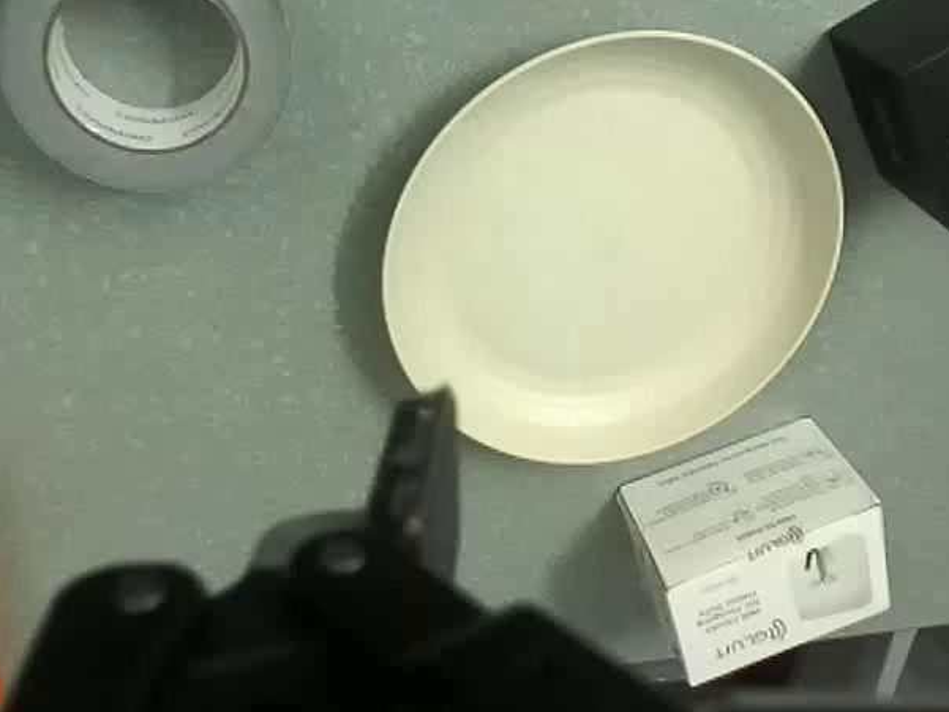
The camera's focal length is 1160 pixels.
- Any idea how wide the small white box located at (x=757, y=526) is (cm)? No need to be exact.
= 14
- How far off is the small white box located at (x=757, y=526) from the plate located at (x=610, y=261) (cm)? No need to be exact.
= 18
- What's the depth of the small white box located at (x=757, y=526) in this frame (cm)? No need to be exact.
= 66
